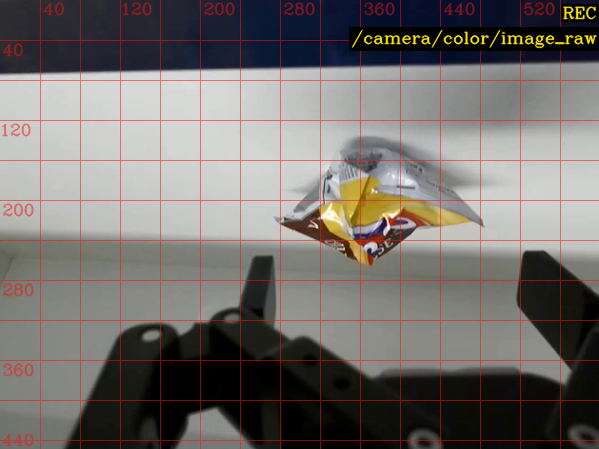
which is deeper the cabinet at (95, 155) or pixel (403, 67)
The cabinet at (95, 155).
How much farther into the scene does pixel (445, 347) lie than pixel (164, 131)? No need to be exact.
0.16 metres.
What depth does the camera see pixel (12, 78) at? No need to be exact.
0.30 metres.
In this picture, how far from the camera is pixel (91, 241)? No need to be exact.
0.53 metres.
